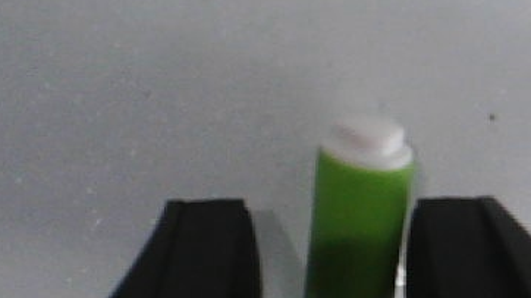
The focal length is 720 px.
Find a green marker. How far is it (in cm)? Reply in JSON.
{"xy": [367, 159], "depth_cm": 11.0}
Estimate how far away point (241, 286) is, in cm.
9.9
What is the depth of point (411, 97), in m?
0.126
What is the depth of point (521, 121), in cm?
12.7
